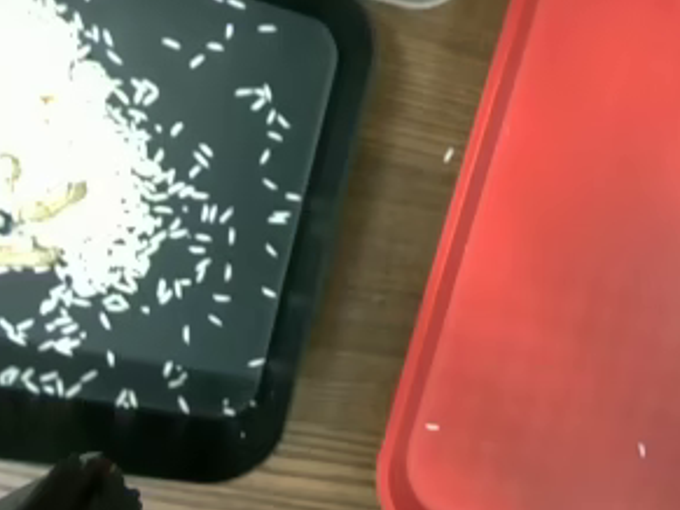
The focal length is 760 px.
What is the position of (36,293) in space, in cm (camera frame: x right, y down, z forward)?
(-10.9, 1.4, 30.9)

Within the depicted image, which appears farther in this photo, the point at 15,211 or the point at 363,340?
the point at 363,340

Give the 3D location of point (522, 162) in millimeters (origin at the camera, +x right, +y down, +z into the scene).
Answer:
(78, -40, 318)

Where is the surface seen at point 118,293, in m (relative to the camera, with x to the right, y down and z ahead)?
(-0.081, 0.014, 0.311)

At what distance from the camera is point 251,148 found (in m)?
0.31

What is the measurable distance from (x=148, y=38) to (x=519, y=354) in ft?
0.65

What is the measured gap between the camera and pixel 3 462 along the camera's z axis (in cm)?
32.1

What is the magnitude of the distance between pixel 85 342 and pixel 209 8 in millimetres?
135

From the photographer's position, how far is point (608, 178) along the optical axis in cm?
32.2

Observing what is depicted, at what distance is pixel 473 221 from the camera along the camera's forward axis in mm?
320

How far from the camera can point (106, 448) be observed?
307 millimetres

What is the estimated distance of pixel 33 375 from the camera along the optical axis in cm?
31.5

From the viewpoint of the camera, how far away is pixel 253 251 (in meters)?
0.31

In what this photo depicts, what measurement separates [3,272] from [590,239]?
0.23m

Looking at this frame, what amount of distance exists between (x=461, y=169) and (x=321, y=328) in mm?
88

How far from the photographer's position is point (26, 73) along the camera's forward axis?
0.29 m

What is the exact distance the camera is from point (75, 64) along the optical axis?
0.29 metres

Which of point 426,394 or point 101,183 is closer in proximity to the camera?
point 101,183

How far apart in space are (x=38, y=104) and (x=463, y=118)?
15.8cm

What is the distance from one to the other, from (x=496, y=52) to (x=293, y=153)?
0.09 metres
